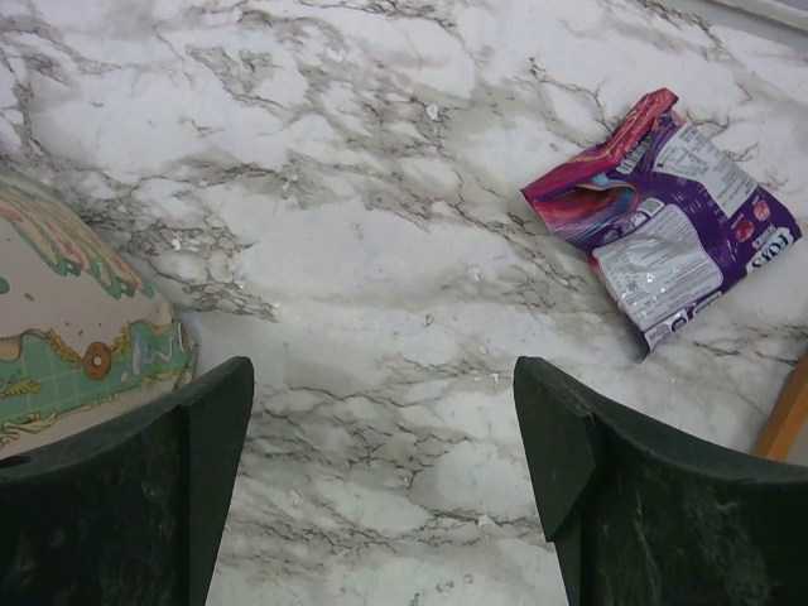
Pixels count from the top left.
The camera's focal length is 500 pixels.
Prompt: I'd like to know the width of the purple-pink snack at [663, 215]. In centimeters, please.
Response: 10.9 cm

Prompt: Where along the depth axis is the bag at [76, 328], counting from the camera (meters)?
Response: 0.224 m

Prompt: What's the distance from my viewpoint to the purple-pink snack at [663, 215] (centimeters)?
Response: 28.9 cm

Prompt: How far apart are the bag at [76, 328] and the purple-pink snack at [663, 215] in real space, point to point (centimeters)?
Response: 31.5 cm

